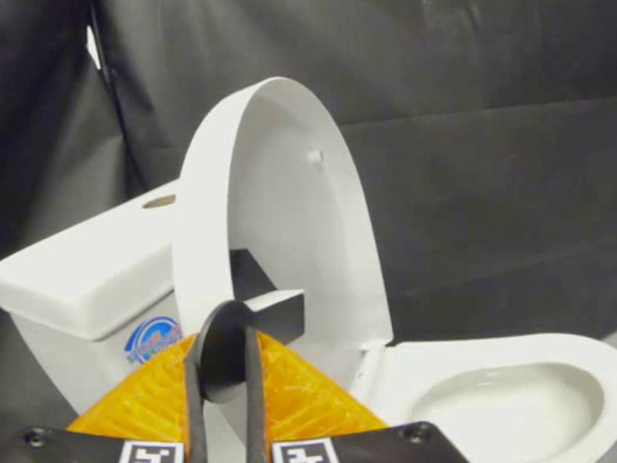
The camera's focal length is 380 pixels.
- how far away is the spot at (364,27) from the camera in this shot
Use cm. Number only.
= 55
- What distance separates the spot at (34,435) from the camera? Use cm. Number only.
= 6
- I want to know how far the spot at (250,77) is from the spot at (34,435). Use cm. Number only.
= 63
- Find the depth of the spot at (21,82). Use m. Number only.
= 0.35
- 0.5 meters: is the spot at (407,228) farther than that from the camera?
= Yes
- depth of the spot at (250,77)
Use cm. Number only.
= 58
